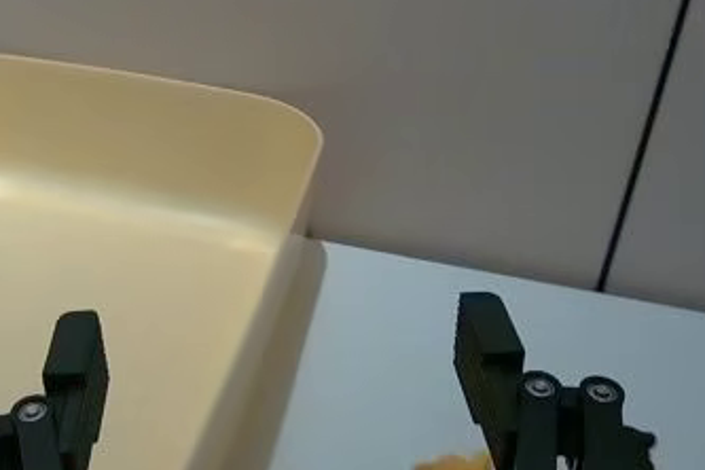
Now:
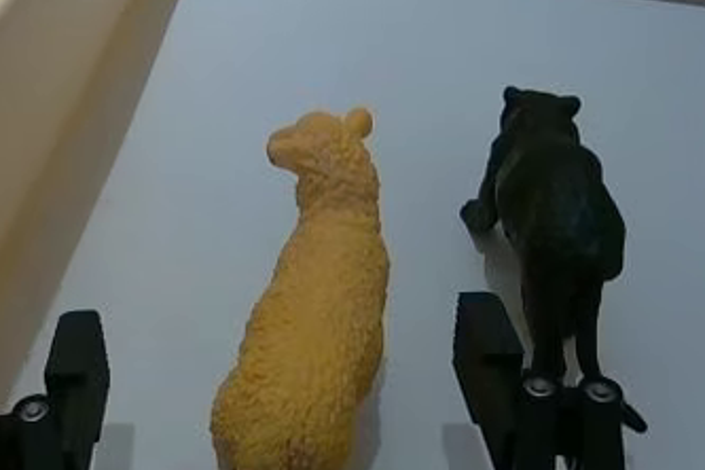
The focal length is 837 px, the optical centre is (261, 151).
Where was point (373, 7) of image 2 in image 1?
hidden
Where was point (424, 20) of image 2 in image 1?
[524, 329]
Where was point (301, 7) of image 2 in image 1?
[421, 312]
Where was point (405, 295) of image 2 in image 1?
out of view
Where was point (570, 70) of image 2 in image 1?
[652, 386]
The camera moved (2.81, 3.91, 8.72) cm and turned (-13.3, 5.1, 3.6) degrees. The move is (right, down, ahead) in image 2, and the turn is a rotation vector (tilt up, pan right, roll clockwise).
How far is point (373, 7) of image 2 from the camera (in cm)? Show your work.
Same point in image 1: hidden, so can't triangulate
Depth ≈ 36.3 cm
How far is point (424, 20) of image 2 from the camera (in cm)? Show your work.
Same point in image 1: (524, 329)
Lens distortion: small
With the camera's turn undone = (524, 329) rotated by (13.3, -5.1, -3.6) degrees = (444, 117)
Disparity in y = 117 − 20 = 97 px
Pixels from centre = 117 − 151 = -34 px
Depth = (focal length × move down − pixels from centre × move ahead) / disparity = (837 × 3.91 − (-34) × 8.72) / 97 = (3272.67 − (-296.48)) / 97 = 3569.15 / 97 = 36.8 cm
